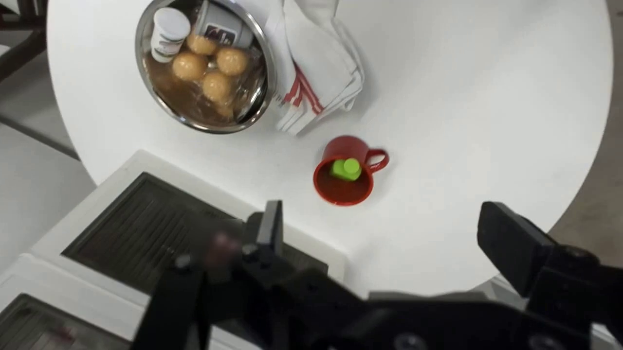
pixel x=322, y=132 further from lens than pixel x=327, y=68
yes
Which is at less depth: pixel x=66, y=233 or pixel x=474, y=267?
pixel x=66, y=233
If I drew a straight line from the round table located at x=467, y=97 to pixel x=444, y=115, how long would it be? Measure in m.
0.04 m
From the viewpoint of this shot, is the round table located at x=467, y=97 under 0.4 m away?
no
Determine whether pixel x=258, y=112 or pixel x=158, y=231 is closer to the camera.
pixel x=258, y=112
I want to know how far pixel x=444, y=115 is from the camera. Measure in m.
0.55 m
